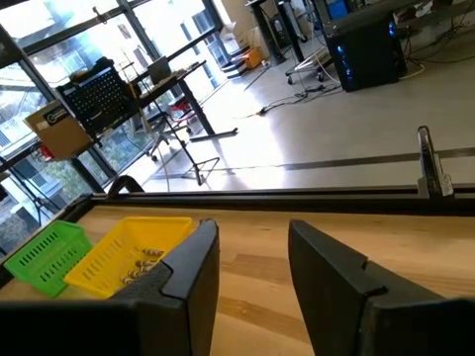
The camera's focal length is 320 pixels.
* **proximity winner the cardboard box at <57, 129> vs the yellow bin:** The yellow bin.
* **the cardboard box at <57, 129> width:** 0.3 metres.
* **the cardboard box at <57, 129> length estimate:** 0.4 metres.
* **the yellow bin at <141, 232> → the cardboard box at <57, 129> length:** 2.1 metres.
